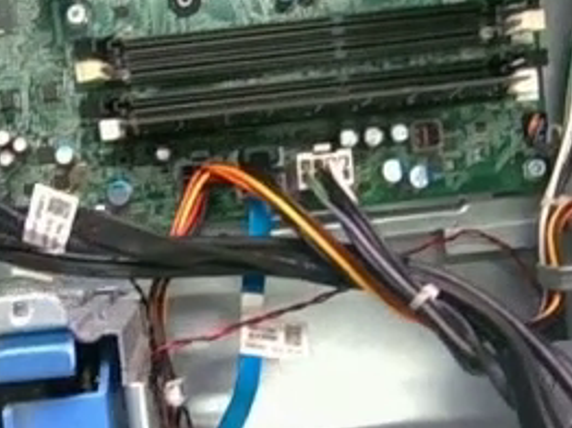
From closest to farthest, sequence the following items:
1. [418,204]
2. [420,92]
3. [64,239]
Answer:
[64,239], [420,92], [418,204]

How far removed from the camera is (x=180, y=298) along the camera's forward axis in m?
0.314

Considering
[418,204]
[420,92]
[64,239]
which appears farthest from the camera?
[418,204]

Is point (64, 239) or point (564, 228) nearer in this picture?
point (64, 239)

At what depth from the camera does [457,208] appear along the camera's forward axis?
0.332m

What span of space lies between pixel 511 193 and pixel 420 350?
0.068 m

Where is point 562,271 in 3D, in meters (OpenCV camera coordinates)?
(0.090, 0.020, 0.297)

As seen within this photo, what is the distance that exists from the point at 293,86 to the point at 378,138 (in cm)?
3.5

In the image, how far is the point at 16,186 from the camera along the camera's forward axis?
0.995ft

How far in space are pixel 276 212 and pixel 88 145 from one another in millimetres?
79

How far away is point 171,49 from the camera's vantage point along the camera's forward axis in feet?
1.006

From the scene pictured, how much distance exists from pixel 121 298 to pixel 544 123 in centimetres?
16.6

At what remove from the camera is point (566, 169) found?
12.57 inches

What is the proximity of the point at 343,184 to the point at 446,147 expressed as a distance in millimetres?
58

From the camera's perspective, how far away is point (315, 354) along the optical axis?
336 millimetres

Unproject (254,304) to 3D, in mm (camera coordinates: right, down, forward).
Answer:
(-10, 29, 273)

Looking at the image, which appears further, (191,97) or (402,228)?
(402,228)

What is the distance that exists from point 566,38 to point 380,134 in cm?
8.3

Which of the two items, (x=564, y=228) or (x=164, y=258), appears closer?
(x=164, y=258)

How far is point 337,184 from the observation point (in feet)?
0.923

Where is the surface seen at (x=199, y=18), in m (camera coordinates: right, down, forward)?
(-0.031, -0.069, 0.314)

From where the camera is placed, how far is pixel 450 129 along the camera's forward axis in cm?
32.3

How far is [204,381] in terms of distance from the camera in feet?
1.073
